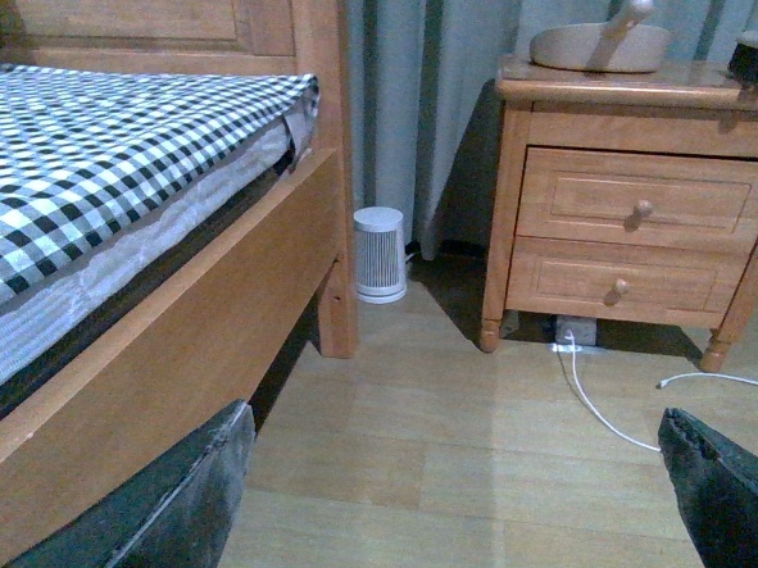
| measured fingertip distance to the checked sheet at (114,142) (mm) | 376 |
